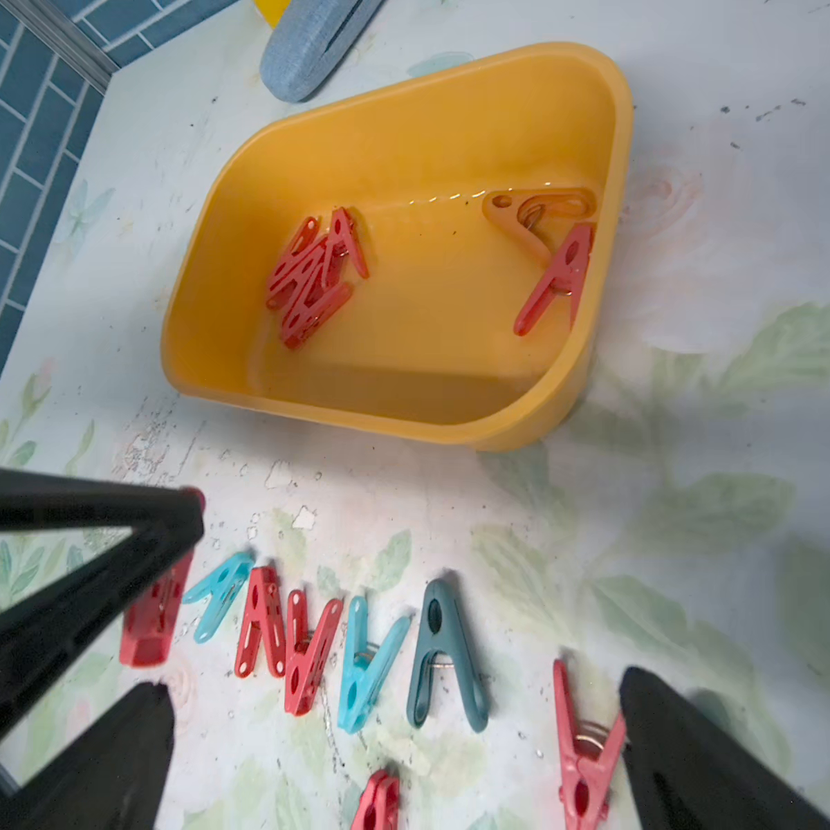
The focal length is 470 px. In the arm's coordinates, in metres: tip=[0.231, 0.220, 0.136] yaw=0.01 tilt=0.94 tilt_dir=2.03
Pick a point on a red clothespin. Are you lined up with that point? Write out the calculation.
Red clothespin: pixel (586, 770)
Spot straight below the gripper: (535, 654)
Gap right in the picture ≈ 0.017 m
Gap up in the picture ≈ -0.035 m
Picture right, in the arm's axes = (cos(yaw), sin(yaw)) = (cos(0.01), sin(0.01)) = (1.000, 0.010)
Picture up, in the arm's axes = (-sin(yaw), cos(yaw)) = (-0.010, 1.000)
Move = gap right × picture right + gap up × picture up = 0.017 × (1.000, 0.010) + (-0.035) × (-0.010, 1.000) = (0.017, -0.035) m
New position = tip + move = (0.231, 0.220) + (0.017, -0.035) = (0.248, 0.185) m
Length of the move = √(0.017² + (-0.035)²) = 0.039 m
Lined up (within 0.02 m)? 0.039 ≥ 0.02, so no
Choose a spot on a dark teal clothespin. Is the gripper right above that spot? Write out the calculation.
Dark teal clothespin: pixel (443, 638)
Spot straight below the gripper: (535, 654)
Gap right in the picture ≈ -0.035 m
Gap up in the picture ≈ 0.005 m
Picture right, in the arm's axes = (cos(yaw), sin(yaw)) = (cos(0.01), sin(0.01)) = (1.000, 0.010)
Picture up, in the arm's axes = (-sin(yaw), cos(yaw)) = (-0.010, 1.000)
Move = gap right × picture right + gap up × picture up = -0.035 × (1.000, 0.010) + 0.005 × (-0.010, 1.000) = (-0.035, 0.005) m
New position = tip + move = (0.231, 0.220) + (-0.035, 0.005) = (0.196, 0.225) m
Length of the move = √((-0.035)² + 0.005²) = 0.035 m
Lined up (within 0.02 m)? 0.035 ≥ 0.02, so no
